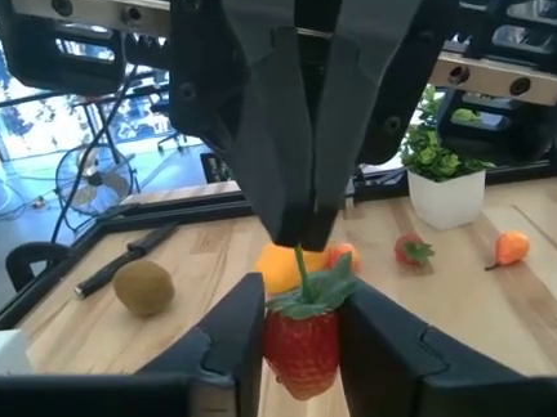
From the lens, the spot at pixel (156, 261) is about 22.6 inches away.
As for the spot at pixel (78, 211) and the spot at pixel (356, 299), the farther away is the spot at pixel (78, 211).
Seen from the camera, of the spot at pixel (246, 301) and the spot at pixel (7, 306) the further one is the spot at pixel (7, 306).
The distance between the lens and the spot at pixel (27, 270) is 23.6 inches.
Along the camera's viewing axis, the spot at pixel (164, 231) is 25.7 inches out.
